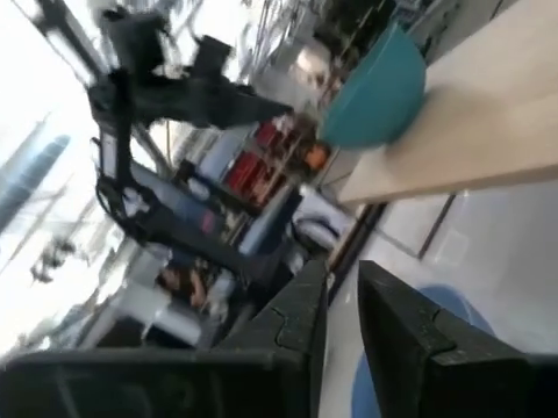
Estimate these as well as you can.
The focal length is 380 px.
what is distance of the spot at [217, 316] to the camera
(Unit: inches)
about 50.8 in
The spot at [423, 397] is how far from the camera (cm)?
about 6.0 cm
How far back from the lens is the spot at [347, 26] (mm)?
about 4163 mm
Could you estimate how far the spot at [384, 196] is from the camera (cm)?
about 36.5 cm
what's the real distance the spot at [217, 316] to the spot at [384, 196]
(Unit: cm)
about 104.3 cm
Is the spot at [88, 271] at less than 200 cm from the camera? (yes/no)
no
